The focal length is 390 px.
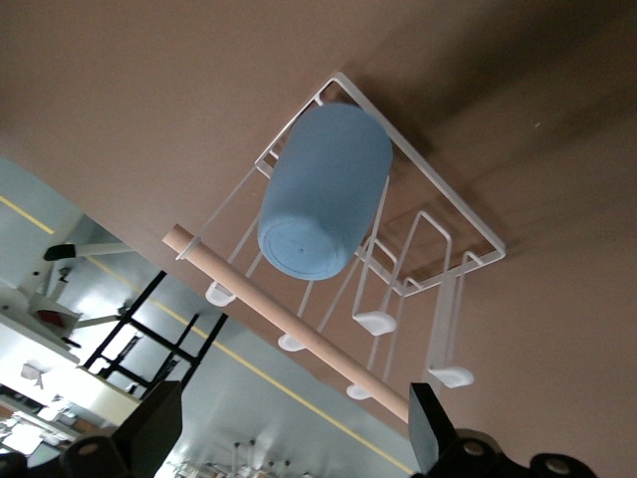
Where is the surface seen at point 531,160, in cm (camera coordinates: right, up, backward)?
(15.8, 6.2, -28.8)

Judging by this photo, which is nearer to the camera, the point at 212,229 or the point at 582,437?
the point at 212,229

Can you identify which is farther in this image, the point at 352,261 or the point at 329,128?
the point at 352,261

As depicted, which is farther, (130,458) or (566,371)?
(566,371)

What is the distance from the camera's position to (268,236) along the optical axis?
22.2 cm

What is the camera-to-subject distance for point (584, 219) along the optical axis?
0.307 meters

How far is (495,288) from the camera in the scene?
39.5cm

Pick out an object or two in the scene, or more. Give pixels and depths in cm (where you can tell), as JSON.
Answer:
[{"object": "pale wooden dowel", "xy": [290, 321], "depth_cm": 24.7}, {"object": "light-blue handleless plastic cup", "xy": [323, 190], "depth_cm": 22.0}, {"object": "small white wire-frame drying rack", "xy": [438, 213]}]

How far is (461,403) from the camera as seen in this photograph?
23.38 inches

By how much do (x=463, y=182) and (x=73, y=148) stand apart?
0.457 meters

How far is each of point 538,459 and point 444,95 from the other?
9.59 inches

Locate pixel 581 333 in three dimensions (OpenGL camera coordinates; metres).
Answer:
(0.271, -0.094, -0.399)

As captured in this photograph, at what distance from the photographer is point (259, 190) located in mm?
410

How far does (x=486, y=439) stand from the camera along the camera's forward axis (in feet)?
0.355

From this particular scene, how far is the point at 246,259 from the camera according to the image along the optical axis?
0.508 m

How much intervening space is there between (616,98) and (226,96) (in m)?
0.291

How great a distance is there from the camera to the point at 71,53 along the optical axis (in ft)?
1.209

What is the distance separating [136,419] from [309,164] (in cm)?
15.9
